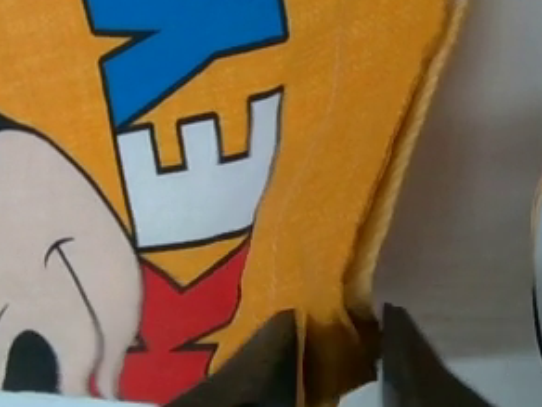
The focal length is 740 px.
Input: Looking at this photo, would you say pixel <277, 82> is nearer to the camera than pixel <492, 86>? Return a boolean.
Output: False
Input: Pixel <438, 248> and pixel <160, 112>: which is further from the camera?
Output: Pixel <160, 112> is farther.
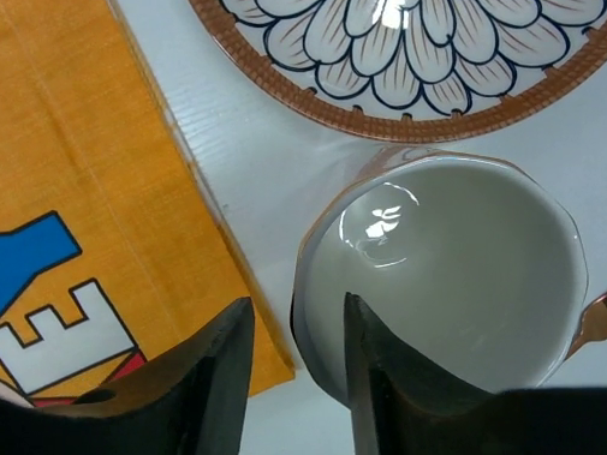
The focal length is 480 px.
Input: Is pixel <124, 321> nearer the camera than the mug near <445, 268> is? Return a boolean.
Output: False
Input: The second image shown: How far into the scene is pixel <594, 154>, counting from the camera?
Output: 9.2 inches from the camera.
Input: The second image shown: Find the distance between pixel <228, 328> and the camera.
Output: Looks like 4.4 inches.
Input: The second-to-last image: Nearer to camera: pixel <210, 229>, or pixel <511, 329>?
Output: That would be pixel <511, 329>.
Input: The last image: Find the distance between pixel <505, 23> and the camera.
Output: 8.2 inches, roughly.
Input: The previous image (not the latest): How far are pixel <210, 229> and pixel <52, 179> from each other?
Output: Around 2.7 inches, point to point.
